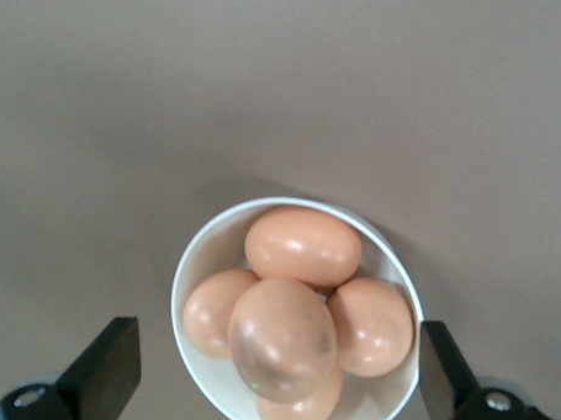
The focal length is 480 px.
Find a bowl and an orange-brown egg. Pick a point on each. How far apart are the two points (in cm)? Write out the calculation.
Bowl: pixel (370, 402), depth ~ 22.0 cm
Orange-brown egg: pixel (211, 302), depth ~ 22.2 cm
Offset across the image ~ 8.7 cm
Depth offset = 22.2 - 22.0 = 0.2 cm
Total distance = sqrt(offset across the image**2 + depth offset**2) = sqrt(8.7**2 + 0.2**2) = 8.7 cm
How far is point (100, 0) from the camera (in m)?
0.268
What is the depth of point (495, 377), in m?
0.240
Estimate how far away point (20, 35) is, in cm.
28.5
